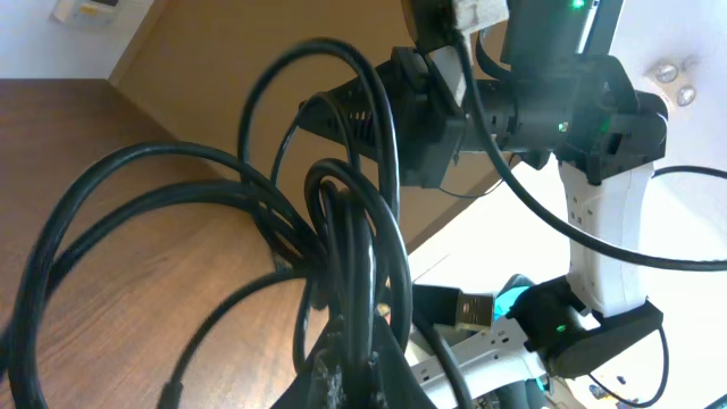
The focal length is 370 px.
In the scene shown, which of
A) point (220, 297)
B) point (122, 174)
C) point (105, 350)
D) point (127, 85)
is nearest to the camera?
point (105, 350)

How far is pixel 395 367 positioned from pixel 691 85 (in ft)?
9.590

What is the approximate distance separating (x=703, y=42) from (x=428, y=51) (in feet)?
9.013

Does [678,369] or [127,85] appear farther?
[678,369]

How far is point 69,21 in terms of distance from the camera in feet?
2.177

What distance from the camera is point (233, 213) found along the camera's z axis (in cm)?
86.5

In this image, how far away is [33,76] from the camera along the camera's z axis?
700mm

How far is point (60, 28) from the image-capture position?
2.191ft

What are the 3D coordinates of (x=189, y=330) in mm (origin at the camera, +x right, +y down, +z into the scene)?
(-260, 185, 544)

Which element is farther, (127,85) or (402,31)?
(127,85)

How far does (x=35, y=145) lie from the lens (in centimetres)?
58.9

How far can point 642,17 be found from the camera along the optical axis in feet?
6.740

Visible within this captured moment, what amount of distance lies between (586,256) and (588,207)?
0.230 feet

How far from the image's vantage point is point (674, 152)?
2.287 metres

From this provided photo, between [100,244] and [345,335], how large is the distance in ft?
1.972

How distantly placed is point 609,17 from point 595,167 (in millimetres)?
111

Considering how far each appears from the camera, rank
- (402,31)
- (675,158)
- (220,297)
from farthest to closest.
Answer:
1. (675,158)
2. (402,31)
3. (220,297)

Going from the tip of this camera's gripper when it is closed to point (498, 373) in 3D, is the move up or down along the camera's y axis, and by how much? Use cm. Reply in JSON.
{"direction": "down", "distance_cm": 16.4}

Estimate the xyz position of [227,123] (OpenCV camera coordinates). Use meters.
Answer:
(-0.340, -0.204, 0.917)

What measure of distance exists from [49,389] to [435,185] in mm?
438

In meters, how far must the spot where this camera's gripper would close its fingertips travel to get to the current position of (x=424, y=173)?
0.183

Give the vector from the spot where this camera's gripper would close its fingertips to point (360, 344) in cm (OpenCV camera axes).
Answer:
(0.0, -0.5, -1.9)

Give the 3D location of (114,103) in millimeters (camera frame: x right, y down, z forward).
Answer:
(-575, -233, 840)

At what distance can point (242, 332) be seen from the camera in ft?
2.029

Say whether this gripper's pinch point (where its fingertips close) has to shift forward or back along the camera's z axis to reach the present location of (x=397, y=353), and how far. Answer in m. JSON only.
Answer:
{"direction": "back", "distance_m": 0.023}

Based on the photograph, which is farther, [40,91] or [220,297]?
[40,91]

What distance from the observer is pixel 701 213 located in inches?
94.44
